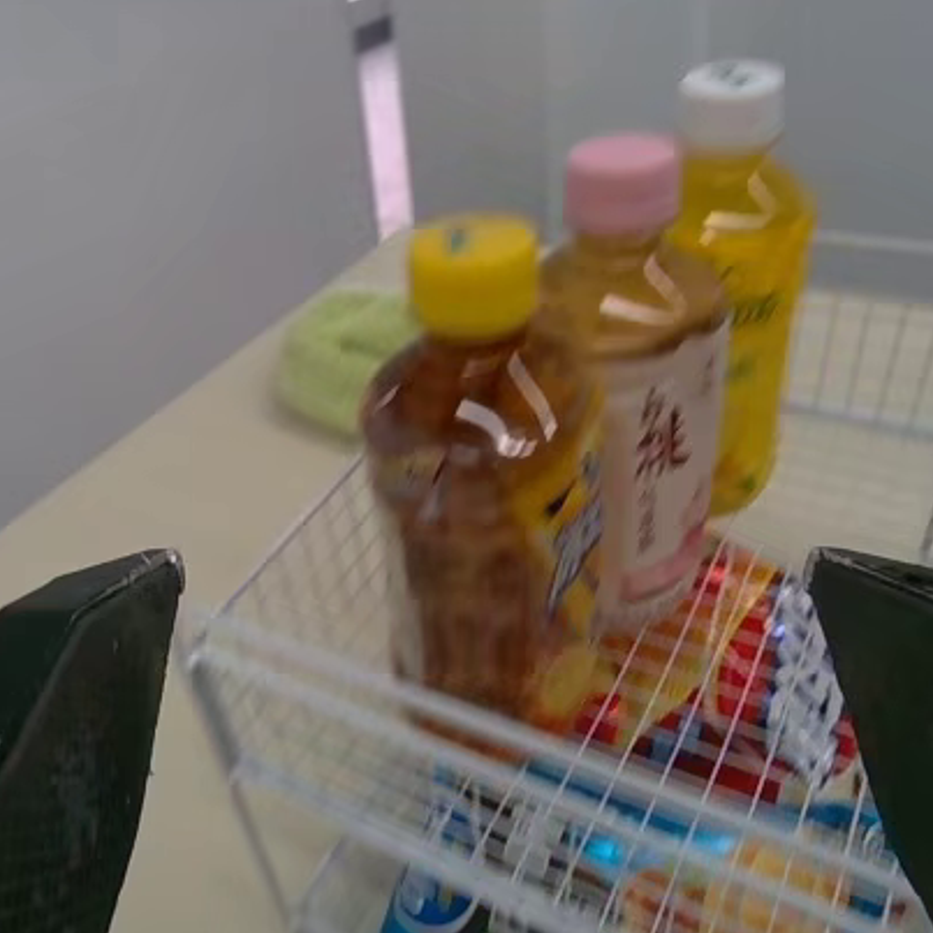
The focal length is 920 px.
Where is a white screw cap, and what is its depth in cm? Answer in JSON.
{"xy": [730, 112], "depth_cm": 26.5}
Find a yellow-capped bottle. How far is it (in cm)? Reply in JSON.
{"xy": [746, 221], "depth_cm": 28.1}
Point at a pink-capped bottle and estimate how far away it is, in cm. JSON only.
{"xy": [642, 304], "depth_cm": 24.6}
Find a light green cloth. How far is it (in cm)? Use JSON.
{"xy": [350, 332], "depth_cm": 66.2}
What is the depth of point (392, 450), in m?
0.216
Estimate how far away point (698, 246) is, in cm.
28.4
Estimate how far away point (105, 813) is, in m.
0.076
